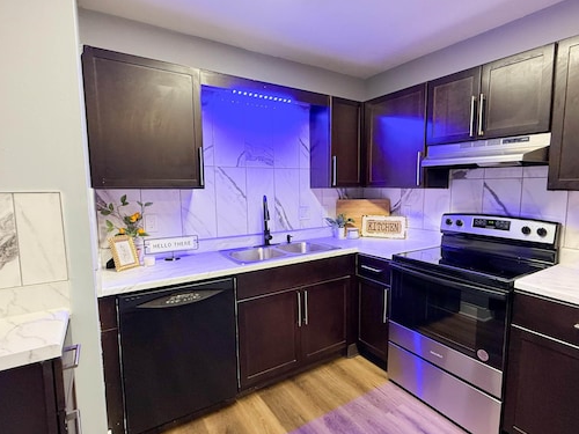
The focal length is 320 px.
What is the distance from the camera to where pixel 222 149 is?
2.47 meters

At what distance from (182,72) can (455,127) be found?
69.4 inches

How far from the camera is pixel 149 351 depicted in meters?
1.72

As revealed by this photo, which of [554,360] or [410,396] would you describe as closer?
[554,360]

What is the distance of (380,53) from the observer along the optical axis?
242 cm

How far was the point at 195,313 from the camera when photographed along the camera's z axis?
1.82m

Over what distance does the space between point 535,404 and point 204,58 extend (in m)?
2.77

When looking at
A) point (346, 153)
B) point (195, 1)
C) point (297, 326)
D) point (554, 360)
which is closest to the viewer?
point (554, 360)

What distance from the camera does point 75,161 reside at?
133cm

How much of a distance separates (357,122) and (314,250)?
1.20 metres

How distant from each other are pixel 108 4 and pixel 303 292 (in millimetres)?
2044

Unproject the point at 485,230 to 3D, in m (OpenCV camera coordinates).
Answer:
(1.38, 0.10, 2.08)

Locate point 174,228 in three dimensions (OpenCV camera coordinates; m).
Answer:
(-0.79, 0.08, 2.31)

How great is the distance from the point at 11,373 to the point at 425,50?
9.36ft

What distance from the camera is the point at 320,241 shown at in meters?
2.78

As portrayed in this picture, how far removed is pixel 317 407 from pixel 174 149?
1826 mm

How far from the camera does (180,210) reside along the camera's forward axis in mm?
2327

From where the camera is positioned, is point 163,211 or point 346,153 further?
point 346,153

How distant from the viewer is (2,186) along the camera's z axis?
4.10 ft

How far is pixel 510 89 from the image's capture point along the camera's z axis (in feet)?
5.62

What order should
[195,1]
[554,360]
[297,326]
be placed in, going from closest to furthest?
[554,360]
[195,1]
[297,326]

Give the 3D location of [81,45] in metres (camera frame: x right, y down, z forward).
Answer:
(-1.10, -0.92, 1.82)

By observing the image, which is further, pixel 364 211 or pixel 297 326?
pixel 364 211
